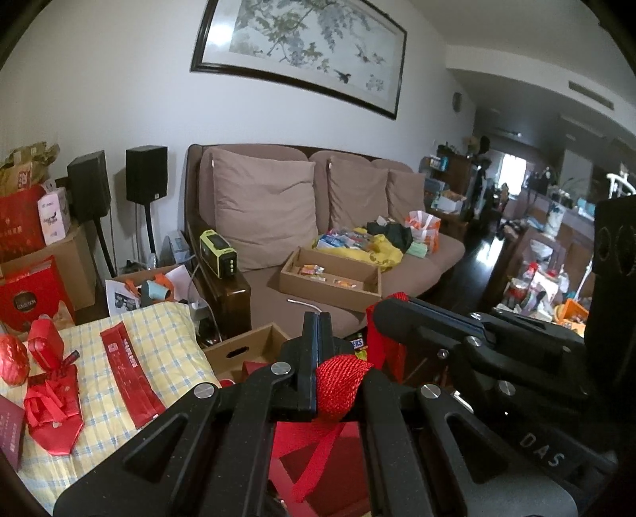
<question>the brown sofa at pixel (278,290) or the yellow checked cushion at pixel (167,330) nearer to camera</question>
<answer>yellow checked cushion</answer>
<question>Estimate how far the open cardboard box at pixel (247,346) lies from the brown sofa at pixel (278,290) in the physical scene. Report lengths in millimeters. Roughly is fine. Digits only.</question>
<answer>336</answer>
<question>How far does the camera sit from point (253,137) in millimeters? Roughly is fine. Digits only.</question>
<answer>1192</answer>
